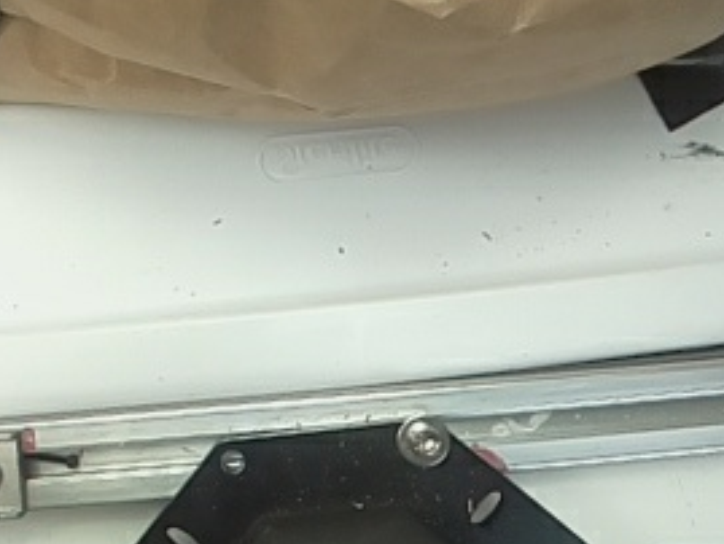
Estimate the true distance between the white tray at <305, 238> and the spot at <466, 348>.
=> 0.06 metres
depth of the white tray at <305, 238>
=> 0.28 metres
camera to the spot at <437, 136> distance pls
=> 0.28 metres
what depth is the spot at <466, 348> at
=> 0.28 metres
